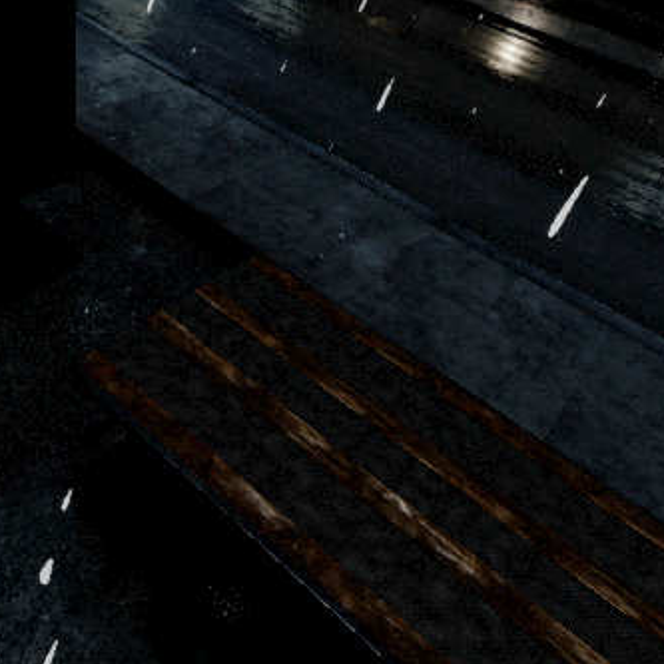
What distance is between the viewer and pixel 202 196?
8174 millimetres

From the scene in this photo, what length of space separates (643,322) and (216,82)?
8028 mm

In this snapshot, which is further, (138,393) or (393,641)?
(138,393)

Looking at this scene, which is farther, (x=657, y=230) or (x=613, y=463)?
(x=657, y=230)

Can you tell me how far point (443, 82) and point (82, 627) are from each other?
1285 centimetres

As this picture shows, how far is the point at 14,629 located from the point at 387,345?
349 cm

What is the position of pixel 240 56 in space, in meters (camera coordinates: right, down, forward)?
(-1.89, -5.65, 12.50)

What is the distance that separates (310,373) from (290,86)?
8802 mm

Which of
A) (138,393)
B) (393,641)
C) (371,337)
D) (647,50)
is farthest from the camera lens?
(647,50)

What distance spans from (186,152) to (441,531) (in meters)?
6.63

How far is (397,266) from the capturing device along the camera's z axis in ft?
26.8

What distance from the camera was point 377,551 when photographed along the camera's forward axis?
3993 mm

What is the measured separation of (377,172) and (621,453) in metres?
5.60

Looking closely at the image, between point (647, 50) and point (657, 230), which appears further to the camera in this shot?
point (647, 50)

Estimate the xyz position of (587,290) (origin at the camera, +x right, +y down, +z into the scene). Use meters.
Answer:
(3.51, -0.63, 9.37)

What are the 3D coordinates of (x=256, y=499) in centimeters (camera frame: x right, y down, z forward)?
(-48, 101, 398)

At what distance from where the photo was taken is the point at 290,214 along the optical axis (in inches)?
330

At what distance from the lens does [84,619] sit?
15.5 feet

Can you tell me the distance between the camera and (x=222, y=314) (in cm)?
506

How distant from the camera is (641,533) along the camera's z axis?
4.64 m

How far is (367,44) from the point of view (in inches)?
581

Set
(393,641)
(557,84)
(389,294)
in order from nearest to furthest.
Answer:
1. (393,641)
2. (389,294)
3. (557,84)

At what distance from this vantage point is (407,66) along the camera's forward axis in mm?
14282
